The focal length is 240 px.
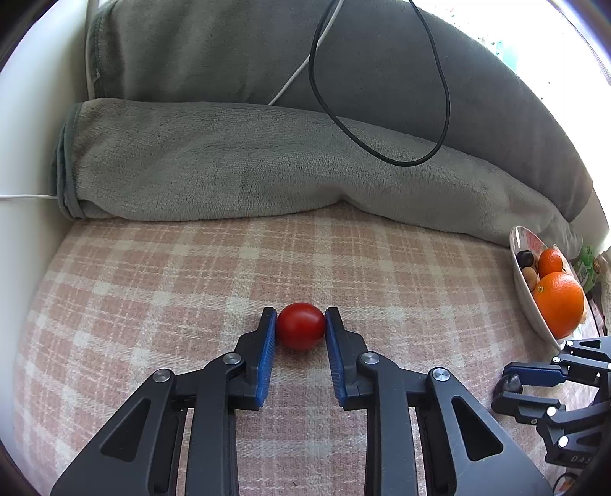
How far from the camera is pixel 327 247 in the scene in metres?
0.17

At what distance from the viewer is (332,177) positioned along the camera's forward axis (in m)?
0.16

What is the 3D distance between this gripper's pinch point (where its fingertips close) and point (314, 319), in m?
0.02

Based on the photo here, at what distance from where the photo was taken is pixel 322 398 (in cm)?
10.2

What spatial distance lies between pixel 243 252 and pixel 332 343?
0.09m

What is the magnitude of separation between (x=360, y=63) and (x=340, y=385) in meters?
0.21

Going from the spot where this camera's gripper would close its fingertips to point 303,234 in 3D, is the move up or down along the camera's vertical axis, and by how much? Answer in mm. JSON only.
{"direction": "up", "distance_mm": 49}

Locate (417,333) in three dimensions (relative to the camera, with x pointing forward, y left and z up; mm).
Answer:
(132, -75, -52)

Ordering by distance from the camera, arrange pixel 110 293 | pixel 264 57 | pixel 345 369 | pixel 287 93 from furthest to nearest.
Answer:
pixel 287 93, pixel 264 57, pixel 110 293, pixel 345 369

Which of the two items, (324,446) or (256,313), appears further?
(256,313)

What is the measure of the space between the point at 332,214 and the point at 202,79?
0.16 metres

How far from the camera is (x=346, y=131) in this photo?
0.15 meters

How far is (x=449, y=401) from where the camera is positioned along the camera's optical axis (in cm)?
5.2

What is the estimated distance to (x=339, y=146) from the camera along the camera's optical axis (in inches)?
6.08

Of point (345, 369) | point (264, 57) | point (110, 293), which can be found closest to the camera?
point (345, 369)

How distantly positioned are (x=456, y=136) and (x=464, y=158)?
0.085 ft

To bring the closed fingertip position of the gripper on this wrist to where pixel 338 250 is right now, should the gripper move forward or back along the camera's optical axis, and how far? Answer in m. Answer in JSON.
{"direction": "forward", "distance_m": 0.035}

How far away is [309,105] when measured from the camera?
0.17 meters

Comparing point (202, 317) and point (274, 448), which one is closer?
point (274, 448)

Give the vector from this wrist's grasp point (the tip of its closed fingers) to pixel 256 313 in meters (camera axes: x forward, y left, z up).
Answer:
(-0.004, 0.024, 0.002)

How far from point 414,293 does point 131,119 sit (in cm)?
25.7

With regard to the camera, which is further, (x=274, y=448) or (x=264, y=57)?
(x=264, y=57)

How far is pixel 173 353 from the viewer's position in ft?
0.34

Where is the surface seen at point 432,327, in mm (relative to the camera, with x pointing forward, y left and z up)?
(137, -90, -50)

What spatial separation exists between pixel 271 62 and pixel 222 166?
0.10 m

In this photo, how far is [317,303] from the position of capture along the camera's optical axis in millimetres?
136

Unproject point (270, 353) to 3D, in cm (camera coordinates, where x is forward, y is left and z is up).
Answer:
(9.2, 1.3, -4.2)
